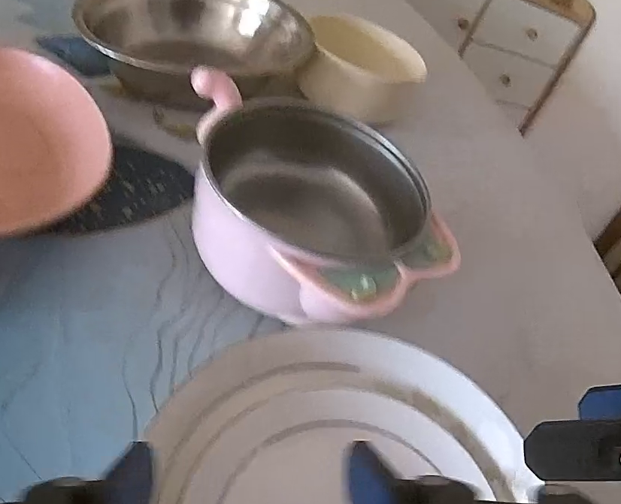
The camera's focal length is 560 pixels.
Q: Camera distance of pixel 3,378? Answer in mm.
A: 232 mm
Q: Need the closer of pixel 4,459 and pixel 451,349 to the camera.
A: pixel 4,459
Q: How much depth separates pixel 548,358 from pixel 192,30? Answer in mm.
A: 109 mm
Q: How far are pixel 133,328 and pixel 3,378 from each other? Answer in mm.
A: 72 mm
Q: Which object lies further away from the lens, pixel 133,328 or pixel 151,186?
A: pixel 151,186
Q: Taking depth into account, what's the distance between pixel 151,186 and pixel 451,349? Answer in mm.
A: 215 mm
